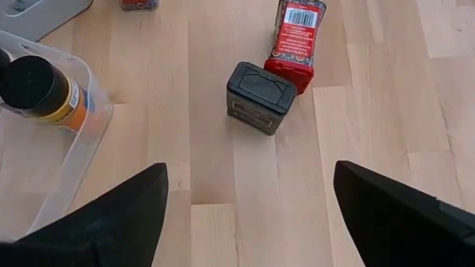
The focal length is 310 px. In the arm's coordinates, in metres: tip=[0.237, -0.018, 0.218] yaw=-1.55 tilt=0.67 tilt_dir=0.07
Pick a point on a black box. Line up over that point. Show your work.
Black box: pixel (257, 96)
Going straight down, the gripper lands at: (239, 206)
Gap right in the picture ≈ 0.016 m
Gap up in the picture ≈ 0.089 m
Picture right, in the arm's axes = (cos(yaw), sin(yaw)) = (cos(-1.55), sin(-1.55)) = (0.021, -1.000)
Picture up, in the arm's axes = (-sin(yaw), cos(yaw)) = (1.000, 0.021)
Move = gap right × picture right + gap up × picture up = 0.016 × (0.021, -1.000) + 0.089 × (1.000, 0.021) = (0.089, -0.014) m
New position = tip + move = (0.237, -0.018) + (0.089, -0.014) = (0.326, -0.032) m
Length of the move = √(0.089² + (-0.014)²) = 0.090 m
Lined up already (within 0.02 m)? 0.090 ≥ 0.02, so no
